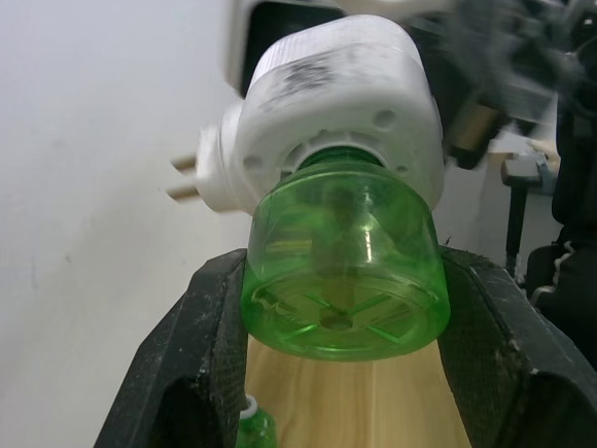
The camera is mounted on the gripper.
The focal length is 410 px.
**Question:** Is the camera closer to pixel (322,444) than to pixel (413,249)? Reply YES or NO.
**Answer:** NO

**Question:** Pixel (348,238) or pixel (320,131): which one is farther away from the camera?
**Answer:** pixel (320,131)

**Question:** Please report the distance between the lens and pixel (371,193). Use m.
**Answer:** 0.080 meters

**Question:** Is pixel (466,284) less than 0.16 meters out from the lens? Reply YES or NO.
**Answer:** YES

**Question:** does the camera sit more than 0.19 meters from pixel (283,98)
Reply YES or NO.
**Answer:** NO

